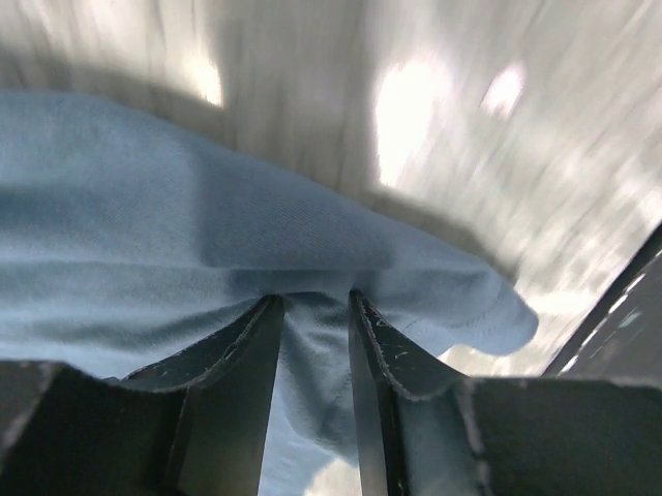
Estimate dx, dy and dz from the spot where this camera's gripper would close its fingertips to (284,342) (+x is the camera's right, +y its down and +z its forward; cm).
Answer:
(-1.2, 1.8, 0.9)

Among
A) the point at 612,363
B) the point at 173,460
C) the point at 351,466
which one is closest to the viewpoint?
the point at 173,460

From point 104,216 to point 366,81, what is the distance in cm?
8.0

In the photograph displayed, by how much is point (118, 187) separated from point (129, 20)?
4.1 centimetres

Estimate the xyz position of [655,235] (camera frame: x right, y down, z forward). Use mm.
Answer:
(113, -5, 139)

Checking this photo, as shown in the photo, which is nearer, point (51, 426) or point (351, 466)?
point (51, 426)

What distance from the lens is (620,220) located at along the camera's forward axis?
0.135 m

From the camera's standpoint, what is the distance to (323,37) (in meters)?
0.097

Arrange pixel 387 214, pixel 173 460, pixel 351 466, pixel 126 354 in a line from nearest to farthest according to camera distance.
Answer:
pixel 173 460 < pixel 387 214 < pixel 126 354 < pixel 351 466

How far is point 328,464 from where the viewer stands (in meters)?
0.230

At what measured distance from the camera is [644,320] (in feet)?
0.540

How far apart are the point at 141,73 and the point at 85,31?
0.046 feet

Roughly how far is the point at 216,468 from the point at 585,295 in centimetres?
14.7

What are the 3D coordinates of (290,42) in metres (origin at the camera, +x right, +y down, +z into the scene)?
(-0.010, -0.051, 0.098)

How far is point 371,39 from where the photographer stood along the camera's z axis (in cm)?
9.8

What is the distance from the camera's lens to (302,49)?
0.324 ft

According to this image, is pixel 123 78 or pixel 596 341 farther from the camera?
pixel 596 341

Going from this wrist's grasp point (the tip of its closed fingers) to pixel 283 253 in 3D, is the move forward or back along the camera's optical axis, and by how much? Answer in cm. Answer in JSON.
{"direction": "back", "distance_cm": 2.9}

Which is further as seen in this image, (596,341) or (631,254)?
(596,341)

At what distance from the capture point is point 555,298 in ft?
0.512

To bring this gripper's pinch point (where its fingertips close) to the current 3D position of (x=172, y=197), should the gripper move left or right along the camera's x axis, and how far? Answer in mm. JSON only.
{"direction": "left", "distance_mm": 37}

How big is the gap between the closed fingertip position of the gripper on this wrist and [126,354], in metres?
0.075

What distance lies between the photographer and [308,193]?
0.383 feet

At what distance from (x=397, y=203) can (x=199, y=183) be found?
2.34 inches

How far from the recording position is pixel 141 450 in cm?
5.2

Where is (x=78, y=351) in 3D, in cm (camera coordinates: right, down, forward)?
(-9.6, 3.9, 15.2)
